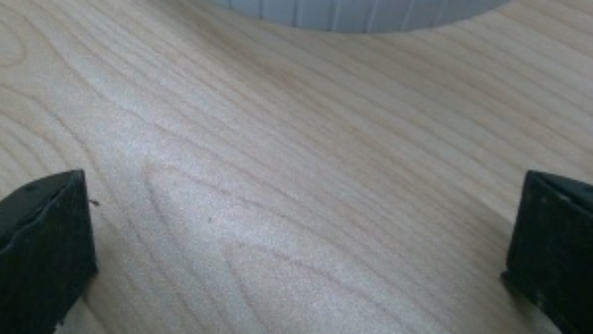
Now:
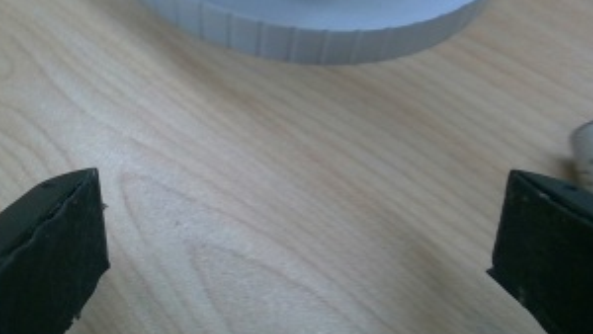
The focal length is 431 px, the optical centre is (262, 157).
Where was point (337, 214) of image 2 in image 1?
[393, 206]
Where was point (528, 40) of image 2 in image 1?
out of view
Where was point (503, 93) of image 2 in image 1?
[586, 58]
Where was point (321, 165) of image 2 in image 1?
[372, 148]
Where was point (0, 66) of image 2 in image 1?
[13, 49]
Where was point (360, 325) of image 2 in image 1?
out of view
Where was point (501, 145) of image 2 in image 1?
[587, 119]
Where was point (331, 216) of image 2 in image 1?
[387, 208]
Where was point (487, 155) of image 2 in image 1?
[570, 132]
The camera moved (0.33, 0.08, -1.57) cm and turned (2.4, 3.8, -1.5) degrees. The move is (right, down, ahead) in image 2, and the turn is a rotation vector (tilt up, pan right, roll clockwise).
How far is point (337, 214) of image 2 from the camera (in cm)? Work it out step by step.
Same point in image 1: (393, 206)
Lens distortion: small
With the camera's turn undone = (393, 206) rotated by (-2.4, -3.8, 1.5) degrees = (361, 226)
Disparity in x = 361 − 337 = 24 px
Pixels from centre = 361 − 262 = 99 px
Depth = (focal length × move right − pixels from centre × move ahead) / disparity = (431 × 0.33 − 99 × (-1.57)) / 24 = (142.23 − (-155.43)) / 24 = 297.66 / 24 = 12.4 cm
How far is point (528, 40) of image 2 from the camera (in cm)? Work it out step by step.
Same point in image 1: out of view, so can't triangulate
Depth by eye ≈ 15.6 cm
